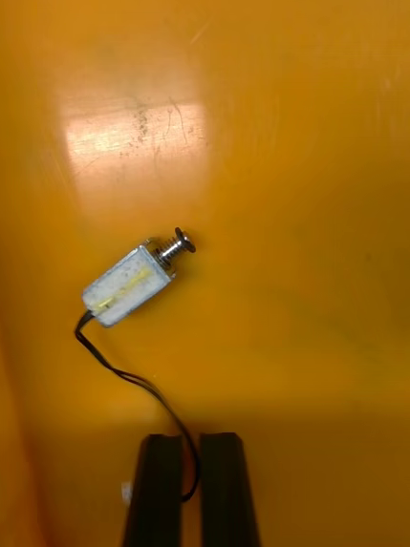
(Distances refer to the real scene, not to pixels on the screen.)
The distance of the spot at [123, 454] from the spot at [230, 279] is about 6.2 cm.
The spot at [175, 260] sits 9.4 cm from the camera.
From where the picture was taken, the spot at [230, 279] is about 9.5 cm away.
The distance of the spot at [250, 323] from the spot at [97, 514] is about 8.0 cm.
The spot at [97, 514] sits 11.6 cm from the camera.
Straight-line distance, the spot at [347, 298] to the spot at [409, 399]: 3.2 cm.
